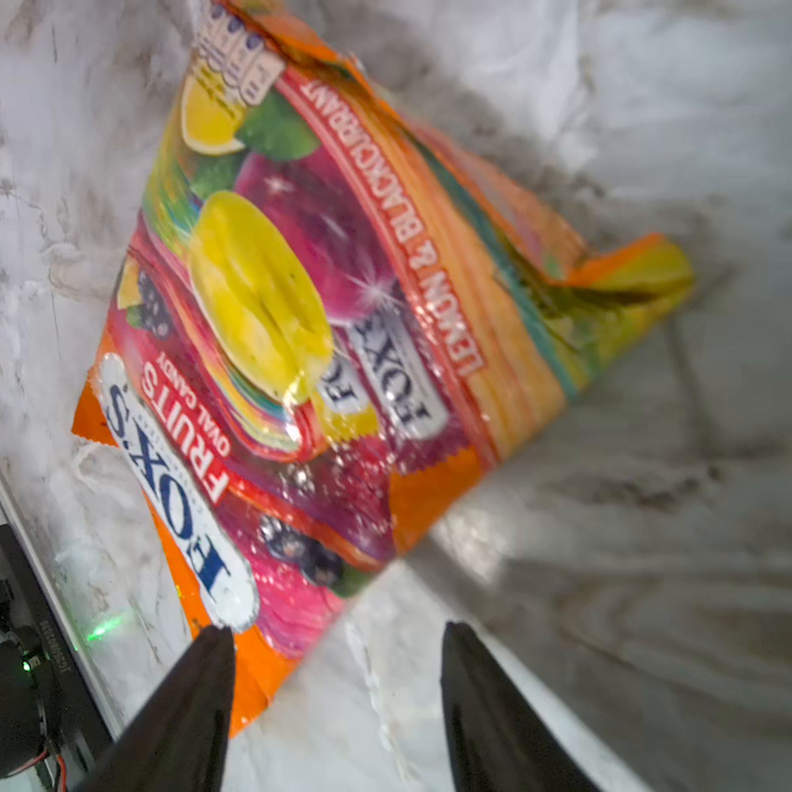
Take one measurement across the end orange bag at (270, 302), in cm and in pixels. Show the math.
Physical size ≈ 11.3 cm
Edge pixels: (150, 179), (459, 496)
Apparent size = sqrt((459 - 150)^2 + (496 - 179)^2) = 443 px
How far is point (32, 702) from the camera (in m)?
0.243
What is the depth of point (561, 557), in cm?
9.3
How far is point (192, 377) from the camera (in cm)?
12.1
